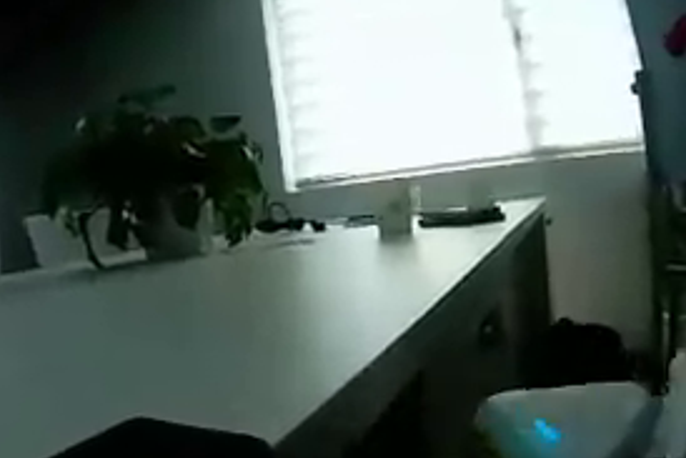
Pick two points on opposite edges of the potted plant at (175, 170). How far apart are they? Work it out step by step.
Real size ≈ 39.8 cm
Edge pixels: (46, 185), (258, 162)
Apparent size = √((258 - 46)² + (185 - 162)²) = 213 px
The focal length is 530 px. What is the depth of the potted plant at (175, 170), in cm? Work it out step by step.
Depth = focal length × real size / apparent size = 530 × 39.8 / 213 = 99.0 cm
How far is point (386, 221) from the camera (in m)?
0.802
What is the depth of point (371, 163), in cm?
237.9
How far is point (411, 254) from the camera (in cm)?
53.1
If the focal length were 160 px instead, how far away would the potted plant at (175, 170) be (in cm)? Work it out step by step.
Depth = focal length × real size / apparent size = 160 × 39.8 / 213 = 29.9 cm
